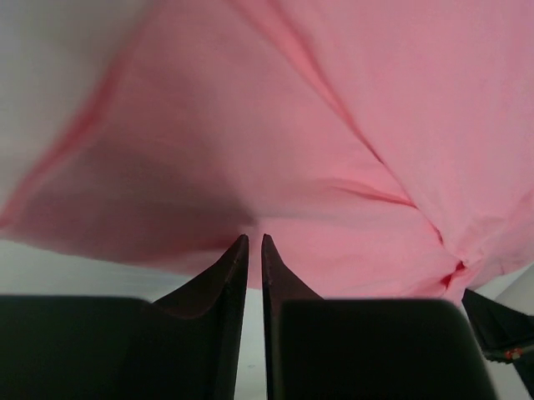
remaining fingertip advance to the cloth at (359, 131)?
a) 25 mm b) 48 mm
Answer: b
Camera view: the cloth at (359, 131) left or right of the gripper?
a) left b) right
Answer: b
